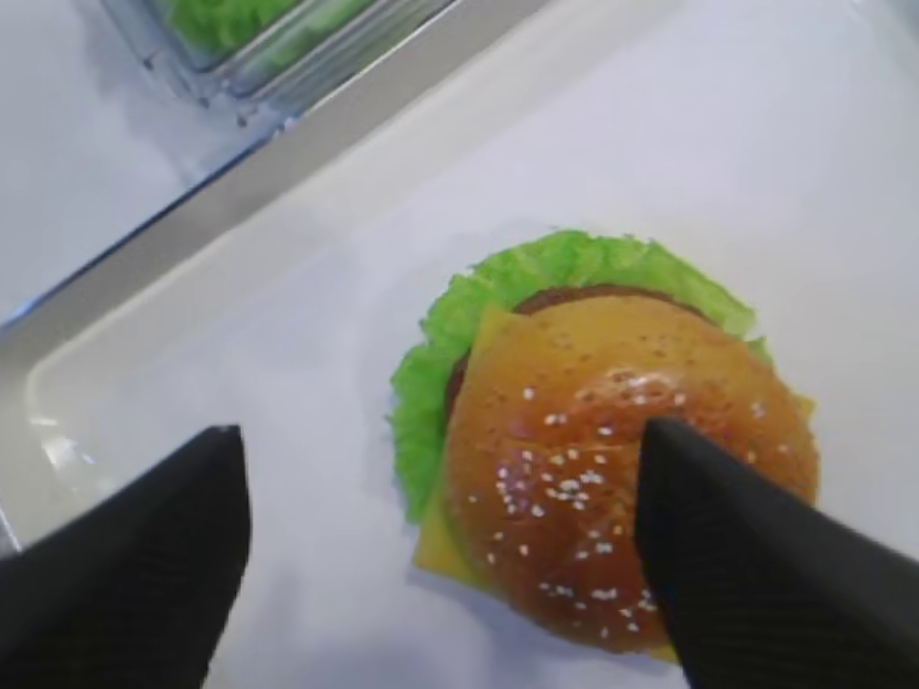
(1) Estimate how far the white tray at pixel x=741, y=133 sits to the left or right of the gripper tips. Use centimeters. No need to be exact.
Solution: Right by 10 centimeters.
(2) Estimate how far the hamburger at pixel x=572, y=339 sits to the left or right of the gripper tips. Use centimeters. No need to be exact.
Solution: Right by 3 centimeters.
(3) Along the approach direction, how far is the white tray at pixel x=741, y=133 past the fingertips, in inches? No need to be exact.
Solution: Approx. 6 inches.
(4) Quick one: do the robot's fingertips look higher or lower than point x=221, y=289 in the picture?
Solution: Lower.
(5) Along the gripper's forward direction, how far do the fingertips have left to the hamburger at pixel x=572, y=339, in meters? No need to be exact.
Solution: Approx. 0.07 meters.
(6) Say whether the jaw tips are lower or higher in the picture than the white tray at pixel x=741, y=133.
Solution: Lower.
